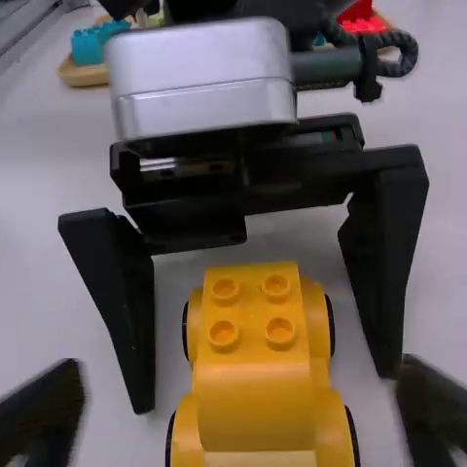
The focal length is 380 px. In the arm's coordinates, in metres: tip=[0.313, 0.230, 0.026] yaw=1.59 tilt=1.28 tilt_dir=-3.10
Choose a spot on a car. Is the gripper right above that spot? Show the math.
Car: pixel (256, 361)
Going straight down, the gripper lands at: (240, 391)
Error right in the image ≈ 0.004 m
Error up in the image ≈ 0.008 m
Image right, in the arm's axes = (cos(yaw), sin(yaw)) = (cos(1.59), sin(1.59)) = (-0.019, 1.000)
Image up, in the arm's axes = (-sin(yaw), cos(yaw)) = (-1.000, -0.019)
Move = error right * image right + error up * image up = 0.004 * (-0.019, 1.000) + 0.008 * (-1.000, -0.019) = (-0.008, 0.004) m
Goal = tip + move = (0.313, 0.230) + (-0.008, 0.004) = (0.305, 0.234) m
Distance to move = sqrt((-0.008)^2 + 0.004^2) = 0.009 m
Lined up (within 0.02 m)? 0.009 < 0.02, so yes
